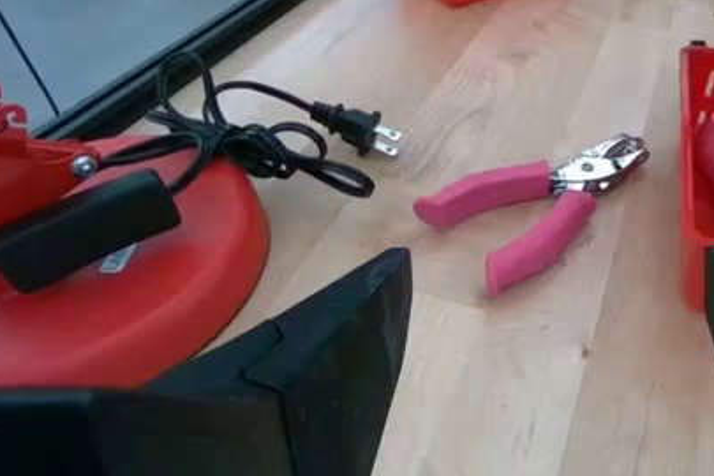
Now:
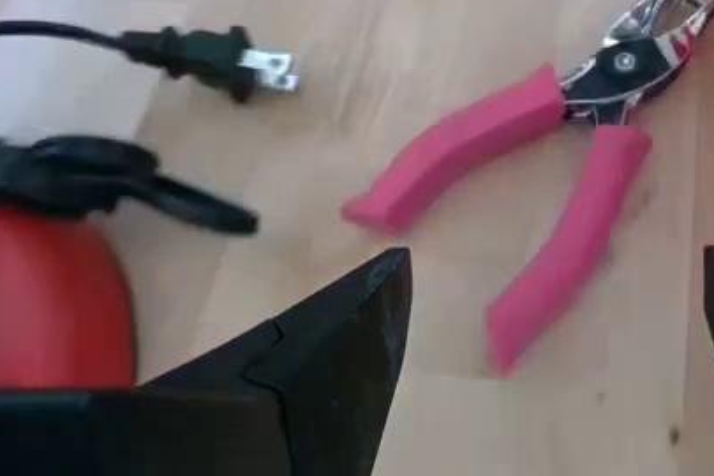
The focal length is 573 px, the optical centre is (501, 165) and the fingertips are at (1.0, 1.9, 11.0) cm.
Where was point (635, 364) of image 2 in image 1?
[568, 314]
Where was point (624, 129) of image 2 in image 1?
[581, 193]
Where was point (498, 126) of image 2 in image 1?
[509, 179]
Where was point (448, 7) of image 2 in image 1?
[492, 135]
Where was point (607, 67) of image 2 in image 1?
[577, 167]
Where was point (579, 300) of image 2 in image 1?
[540, 279]
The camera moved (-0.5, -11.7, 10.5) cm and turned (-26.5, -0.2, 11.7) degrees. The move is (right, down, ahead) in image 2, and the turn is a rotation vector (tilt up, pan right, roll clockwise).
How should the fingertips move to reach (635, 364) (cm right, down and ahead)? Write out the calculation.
In image 1: (568, 314)
Lens distortion: small
Without the rotation = (568, 314) rotated by (26.5, 0.2, -11.7) degrees = (571, 29)
Shift in y = 29 − 364 = -335 px
Pixels from centre = 29 − 165 = -136 px
Depth = (focal length × move down − pixels from centre × move ahead) ÷ shift = (573 × (-11.7) − (-136) × 10.5) ÷ (-335) = (-6704.1 − (-1428)) ÷ (-335) = -5276.1 ÷ (-335) = 15.7 cm
Right of the camera = (x − centre x) × depth ÷ focal length = (635 − 501) × 15.7 ÷ 573 = 3.7 cm
Down from the camera = (y − centre y) × depth ÷ focal length = (364 − 165) × 15.7 ÷ 573 = 5.5 cm
Offset = (right, down, depth) − fingertips = (3.7, 5.5, 15.7) − (1.0, 1.9, 11.0) = (2.7, 3.6, 4.7) cm
Between the fingers? no
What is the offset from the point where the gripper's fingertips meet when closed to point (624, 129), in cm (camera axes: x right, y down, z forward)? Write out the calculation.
In image 1: (581, 193)
Lens distortion: small
Without the rotation = (581, 193) rotated by (26.5, 0.2, -11.7) degrees = (566, -104)
Shift in y = -104 − 129 = -233 px
Pixels from centre = -104 − 165 = -269 px
Depth = (focal length × move down − pixels from centre × move ahead) ÷ shift = (573 × (-11.7) − (-269) × 10.5) ÷ (-233) = (-6704.1 − (-2824.5)) ÷ (-233) = -3879.6 ÷ (-233) = 16.7 cm
Right of the camera = (x − centre x) × depth ÷ focal length = (624 − 501) × 16.7 ÷ 573 = 3.6 cm
Down from the camera = (y − centre y) × depth ÷ focal length = (129 − 165) × 16.7 ÷ 573 = -1.0 cm
Offset = (right, down, depth) − fingertips = (3.6, -1.0, 16.7) − (1.0, 1.9, 11.0) = (2.6, -2.9, 5.7) cm
Between the fingers? no
